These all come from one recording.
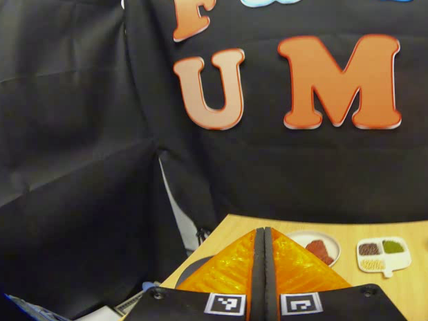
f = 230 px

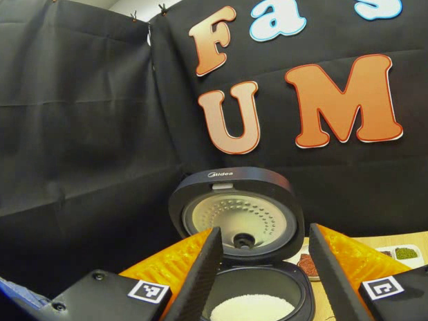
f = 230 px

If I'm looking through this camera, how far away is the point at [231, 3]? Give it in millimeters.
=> approximately 735 mm
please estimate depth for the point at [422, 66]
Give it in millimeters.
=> approximately 367 mm
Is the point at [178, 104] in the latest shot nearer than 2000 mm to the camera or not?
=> yes
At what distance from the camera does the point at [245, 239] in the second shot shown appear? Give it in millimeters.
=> approximately 396 mm
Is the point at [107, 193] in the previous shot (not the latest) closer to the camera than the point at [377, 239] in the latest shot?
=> no
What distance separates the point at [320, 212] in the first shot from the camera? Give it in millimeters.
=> approximately 632 mm
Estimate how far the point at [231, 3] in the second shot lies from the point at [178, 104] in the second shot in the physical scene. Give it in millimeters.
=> approximately 614 mm
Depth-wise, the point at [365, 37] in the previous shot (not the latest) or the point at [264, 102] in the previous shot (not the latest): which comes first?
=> the point at [365, 37] in the previous shot (not the latest)
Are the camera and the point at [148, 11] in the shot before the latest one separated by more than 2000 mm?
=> no
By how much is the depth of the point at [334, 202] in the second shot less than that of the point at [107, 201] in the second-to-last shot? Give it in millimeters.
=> 203 mm
